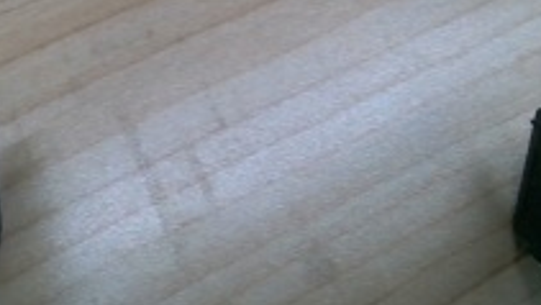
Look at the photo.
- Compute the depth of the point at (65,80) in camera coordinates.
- The camera is 10.2 centimetres from the point at (65,80).
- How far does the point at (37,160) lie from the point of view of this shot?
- It's about 9.8 centimetres away.
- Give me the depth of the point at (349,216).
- Maybe 10.2 centimetres.
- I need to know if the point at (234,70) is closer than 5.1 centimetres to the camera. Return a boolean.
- false
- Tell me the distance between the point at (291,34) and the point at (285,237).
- Roughly 3.9 centimetres.
